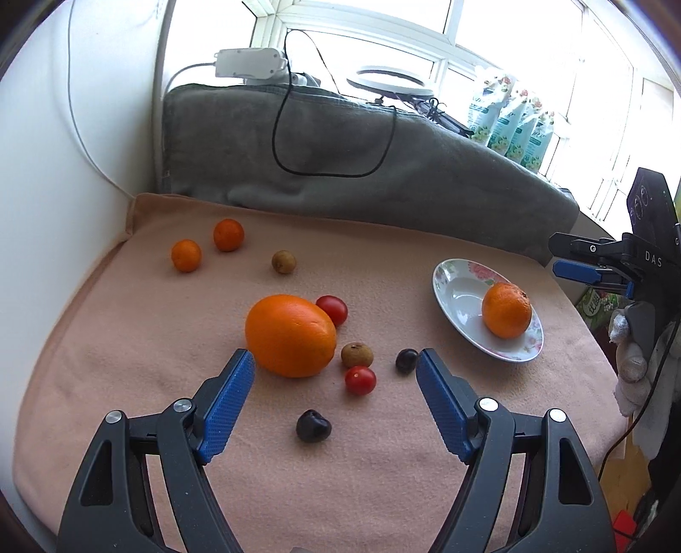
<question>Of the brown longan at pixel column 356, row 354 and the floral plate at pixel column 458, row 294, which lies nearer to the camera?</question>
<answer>The brown longan</answer>
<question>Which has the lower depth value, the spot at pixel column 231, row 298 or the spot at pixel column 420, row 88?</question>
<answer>The spot at pixel column 231, row 298</answer>
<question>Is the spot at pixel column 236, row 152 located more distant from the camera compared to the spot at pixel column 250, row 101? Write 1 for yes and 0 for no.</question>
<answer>1</answer>
